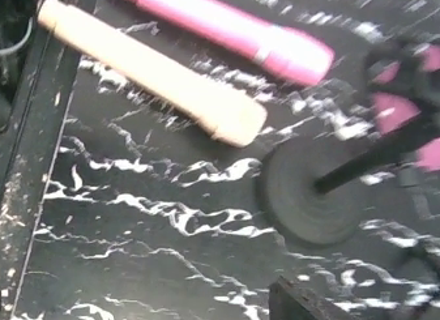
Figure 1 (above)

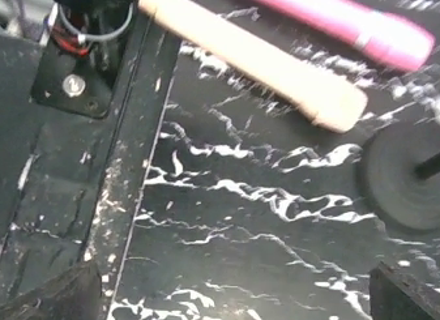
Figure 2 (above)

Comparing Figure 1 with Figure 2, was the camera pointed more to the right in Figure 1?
yes
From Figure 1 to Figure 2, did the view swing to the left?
yes
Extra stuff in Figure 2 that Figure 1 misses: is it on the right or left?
left
